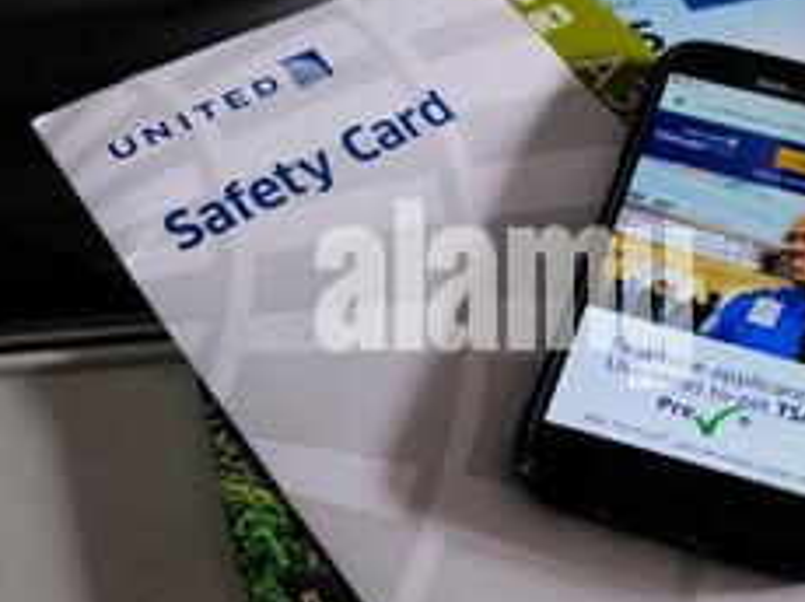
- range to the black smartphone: 44.8 cm.
